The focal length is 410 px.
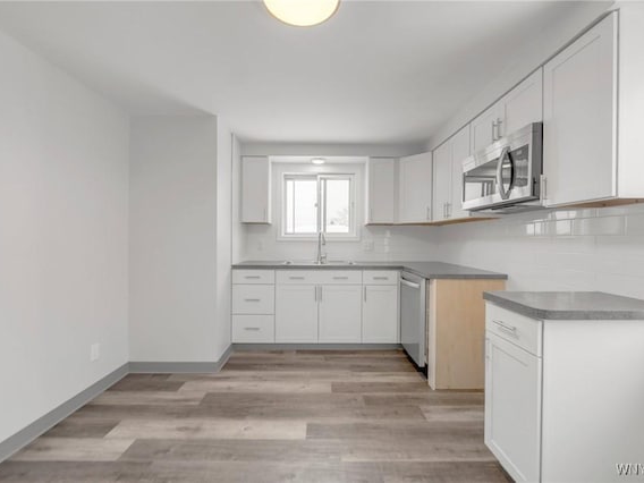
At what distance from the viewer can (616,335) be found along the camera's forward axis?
1.63 metres

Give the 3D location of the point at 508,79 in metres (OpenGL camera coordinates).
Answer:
(1.22, 1.06, -2.66)

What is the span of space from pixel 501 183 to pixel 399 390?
1809 mm

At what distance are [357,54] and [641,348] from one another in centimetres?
205

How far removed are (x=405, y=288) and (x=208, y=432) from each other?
7.56 feet

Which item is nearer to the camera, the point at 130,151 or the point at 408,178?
the point at 130,151

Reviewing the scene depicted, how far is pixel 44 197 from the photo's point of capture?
2546 mm

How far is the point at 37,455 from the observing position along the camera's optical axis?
2.24 meters

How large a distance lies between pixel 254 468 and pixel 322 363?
1852mm

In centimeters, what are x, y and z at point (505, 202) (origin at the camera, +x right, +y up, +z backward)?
(106, 23, -235)

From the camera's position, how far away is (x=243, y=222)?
4.76 m

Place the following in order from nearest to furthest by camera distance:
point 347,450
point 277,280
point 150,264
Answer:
point 347,450 < point 150,264 < point 277,280

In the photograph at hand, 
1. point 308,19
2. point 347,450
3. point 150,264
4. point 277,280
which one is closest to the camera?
point 308,19

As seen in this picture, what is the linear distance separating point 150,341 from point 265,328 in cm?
117

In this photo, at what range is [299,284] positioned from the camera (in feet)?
14.2

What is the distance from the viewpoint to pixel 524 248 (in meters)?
2.86

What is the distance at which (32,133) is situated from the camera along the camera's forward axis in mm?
2436

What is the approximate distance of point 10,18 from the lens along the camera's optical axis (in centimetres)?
208

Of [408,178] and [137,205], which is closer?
[137,205]

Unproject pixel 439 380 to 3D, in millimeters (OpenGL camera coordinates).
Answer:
(930, -1101, -3221)

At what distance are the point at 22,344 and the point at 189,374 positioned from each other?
1513 mm

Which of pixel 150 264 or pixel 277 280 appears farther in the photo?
pixel 277 280

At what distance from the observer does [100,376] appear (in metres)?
3.18
